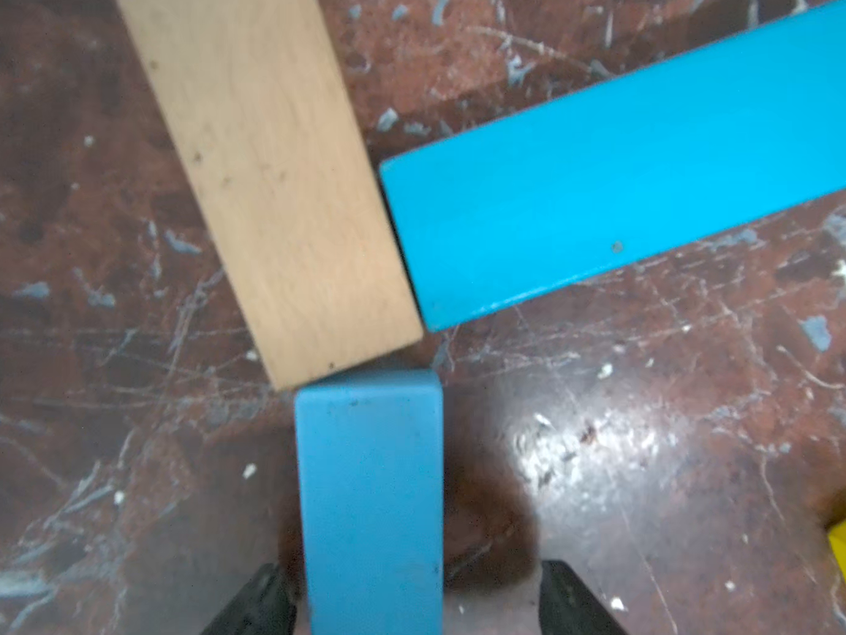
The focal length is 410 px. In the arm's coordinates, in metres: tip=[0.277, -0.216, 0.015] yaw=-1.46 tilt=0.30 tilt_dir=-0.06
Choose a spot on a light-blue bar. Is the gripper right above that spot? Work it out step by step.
Light-blue bar: at (370, 544)
Spot straight below the gripper: (412, 583)
Gap right in the picture ~ -0.008 m
Gap up in the picture ~ 0.015 m
Picture right, in the arm's axes = (cos(yaw), sin(yaw)) = (cos(-1.46), sin(-1.46)) = (0.111, -0.994)
Picture up, in the arm's axes = (-sin(yaw), cos(yaw)) = (0.994, 0.111)
Move = gap right * picture right + gap up * picture up = -0.008 * (0.111, -0.994) + 0.015 * (0.994, 0.111) = (0.014, 0.010) m
Target = tip + move = (0.277, -0.216) + (0.014, 0.010) = (0.291, -0.206) m
Distance to move = sqrt(0.014**2 + 0.010**2) = 0.017 m
Lined up (within 0.02 m)? 0.017 < 0.02, so yes
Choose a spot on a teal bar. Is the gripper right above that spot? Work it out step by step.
Teal bar: at (634, 163)
Spot straight below the gripper: (412, 583)
Gap right in the picture ~ 0.040 m
Gap up in the picture ~ 0.084 m
Picture right, in the arm's axes = (cos(yaw), sin(yaw)) = (cos(-1.46), sin(-1.46)) = (0.111, -0.994)
Picture up, in the arm's axes = (-sin(yaw), cos(yaw)) = (0.994, 0.111)
Move = gap right * picture right + gap up * picture up = 0.040 * (0.111, -0.994) + 0.084 * (0.994, 0.111) = (0.088, -0.030) m
Target = tip + move = (0.277, -0.216) + (0.088, -0.030) = (0.365, -0.246) m
Distance to move = sqrt(0.088**2 + (-0.030)**2) = 0.093 m
Lined up (within 0.02 m)? 0.093 >= 0.02, so no
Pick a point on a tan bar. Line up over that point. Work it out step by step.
Tan bar: at (265, 177)
Spot straight below the gripper: (412, 583)
Gap right in the picture ~ -0.025 m
Gap up in the picture ~ 0.081 m
Picture right, in the arm's axes = (cos(yaw), sin(yaw)) = (cos(-1.46), sin(-1.46)) = (0.111, -0.994)
Picture up, in the arm's axes = (-sin(yaw), cos(yaw)) = (0.994, 0.111)
Move = gap right * picture right + gap up * picture up = -0.025 * (0.111, -0.994) + 0.081 * (0.994, 0.111) = (0.078, 0.034) m
Target = tip + move = (0.277, -0.216) + (0.078, 0.034) = (0.355, -0.182) m
Distance to move = sqrt(0.078**2 + 0.034**2) = 0.085 m
Already lined up (within 0.02 m)? 0.085 >= 0.02, so no
